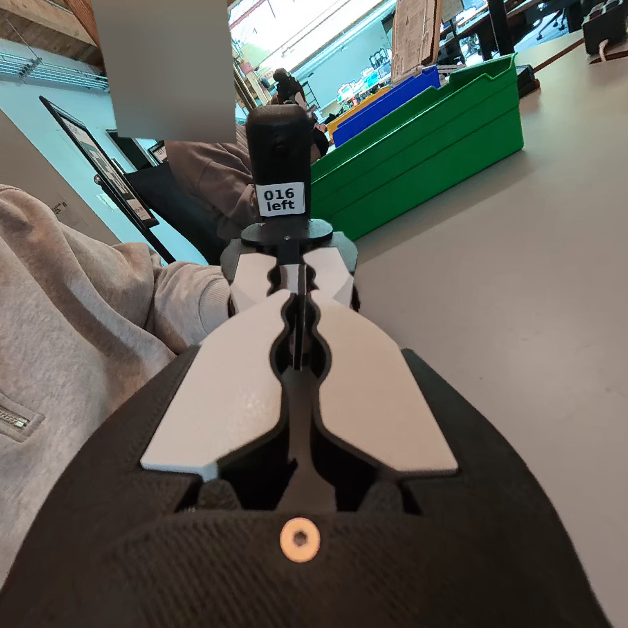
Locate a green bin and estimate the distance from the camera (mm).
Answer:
(419,158), 417 mm

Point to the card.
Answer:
(303,327)

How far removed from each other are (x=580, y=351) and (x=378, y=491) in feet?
0.571

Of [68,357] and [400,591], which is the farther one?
[68,357]

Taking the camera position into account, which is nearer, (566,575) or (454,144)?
(566,575)

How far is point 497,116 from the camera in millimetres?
392

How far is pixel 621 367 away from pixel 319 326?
156mm

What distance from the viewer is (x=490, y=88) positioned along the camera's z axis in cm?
37.4

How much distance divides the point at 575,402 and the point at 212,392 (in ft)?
0.560

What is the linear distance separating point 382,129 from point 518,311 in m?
0.480

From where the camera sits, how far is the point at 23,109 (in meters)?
3.408

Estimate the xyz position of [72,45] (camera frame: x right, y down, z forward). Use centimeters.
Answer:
(-338.9, -374.1, 443.1)

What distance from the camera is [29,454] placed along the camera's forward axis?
216 millimetres

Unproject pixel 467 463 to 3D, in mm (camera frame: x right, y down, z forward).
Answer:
(31, 30, 68)

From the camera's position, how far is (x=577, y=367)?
174 mm

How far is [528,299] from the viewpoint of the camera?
225 millimetres

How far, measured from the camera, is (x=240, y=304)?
0.180 m

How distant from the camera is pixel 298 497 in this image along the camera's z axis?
0.199 meters

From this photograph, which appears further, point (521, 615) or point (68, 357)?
point (68, 357)
